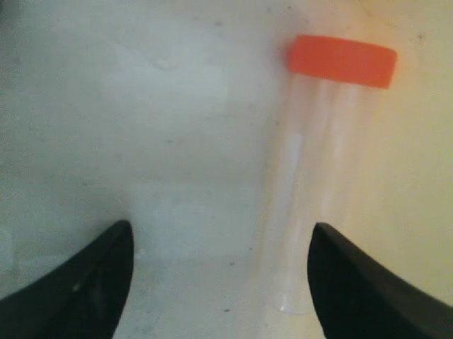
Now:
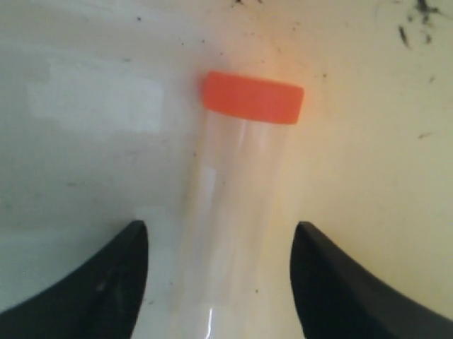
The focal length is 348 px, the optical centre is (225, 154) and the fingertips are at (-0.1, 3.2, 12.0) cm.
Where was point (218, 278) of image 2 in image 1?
[297, 249]
